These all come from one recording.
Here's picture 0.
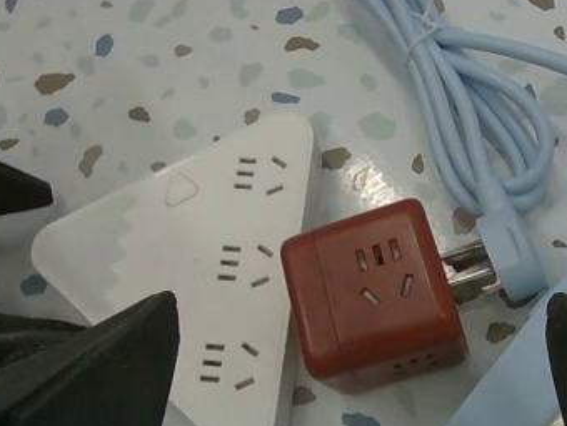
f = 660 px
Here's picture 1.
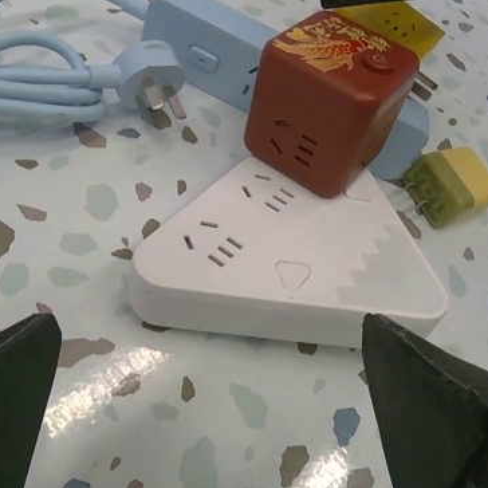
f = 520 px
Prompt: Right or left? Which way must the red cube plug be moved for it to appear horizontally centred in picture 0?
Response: left

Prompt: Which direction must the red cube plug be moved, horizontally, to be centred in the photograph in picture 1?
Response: left

